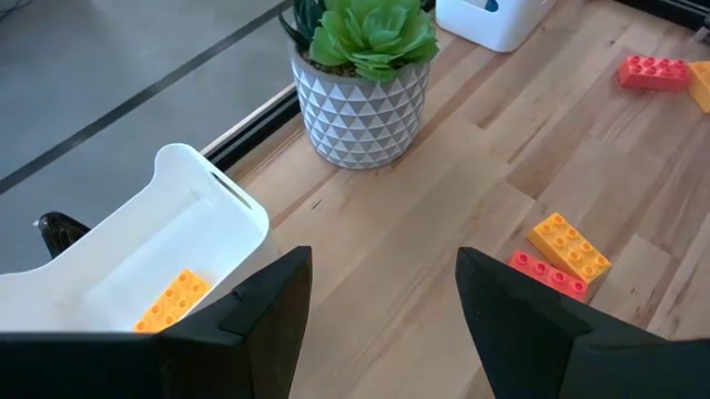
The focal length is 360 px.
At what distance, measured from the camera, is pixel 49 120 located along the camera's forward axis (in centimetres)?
163.8

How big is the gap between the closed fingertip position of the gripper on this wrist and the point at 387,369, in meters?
0.220

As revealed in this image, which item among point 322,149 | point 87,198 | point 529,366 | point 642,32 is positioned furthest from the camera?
point 87,198

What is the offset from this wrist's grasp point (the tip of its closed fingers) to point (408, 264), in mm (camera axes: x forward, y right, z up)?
(229, 38, -39)

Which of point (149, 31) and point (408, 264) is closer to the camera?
point (408, 264)

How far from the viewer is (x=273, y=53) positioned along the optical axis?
72.30 inches

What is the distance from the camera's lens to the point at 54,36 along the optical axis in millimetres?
1945

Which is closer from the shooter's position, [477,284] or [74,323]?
[477,284]

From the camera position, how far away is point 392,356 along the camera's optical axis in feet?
0.982

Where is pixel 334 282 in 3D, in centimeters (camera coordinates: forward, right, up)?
(33.3, -2.1, -7.3)

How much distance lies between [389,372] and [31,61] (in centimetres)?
247.5

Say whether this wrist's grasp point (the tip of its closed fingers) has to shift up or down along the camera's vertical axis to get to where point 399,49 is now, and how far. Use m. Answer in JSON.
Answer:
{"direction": "up", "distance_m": 0.136}

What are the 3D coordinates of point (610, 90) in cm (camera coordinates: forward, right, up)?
(43.8, 31.2, 13.8)

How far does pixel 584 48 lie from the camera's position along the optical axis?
1.563 feet

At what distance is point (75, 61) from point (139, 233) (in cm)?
208.6

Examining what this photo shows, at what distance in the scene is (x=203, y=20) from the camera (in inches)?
79.21

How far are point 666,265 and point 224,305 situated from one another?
406 millimetres

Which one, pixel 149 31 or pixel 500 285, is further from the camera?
pixel 149 31

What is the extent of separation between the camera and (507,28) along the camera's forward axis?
443 mm

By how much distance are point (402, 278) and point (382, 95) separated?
16.4 cm

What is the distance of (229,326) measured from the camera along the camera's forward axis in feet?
0.201

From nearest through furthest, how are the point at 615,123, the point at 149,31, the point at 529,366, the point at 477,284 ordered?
the point at 529,366, the point at 477,284, the point at 615,123, the point at 149,31

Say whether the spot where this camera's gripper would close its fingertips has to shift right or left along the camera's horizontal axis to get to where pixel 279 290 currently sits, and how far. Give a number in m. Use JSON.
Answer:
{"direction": "left", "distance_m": 0.027}

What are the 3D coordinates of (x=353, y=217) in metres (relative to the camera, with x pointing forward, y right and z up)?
(0.365, -0.004, -0.015)

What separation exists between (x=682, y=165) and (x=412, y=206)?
0.296 m

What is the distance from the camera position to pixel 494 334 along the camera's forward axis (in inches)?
3.29

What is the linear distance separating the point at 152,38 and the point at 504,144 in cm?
215.4
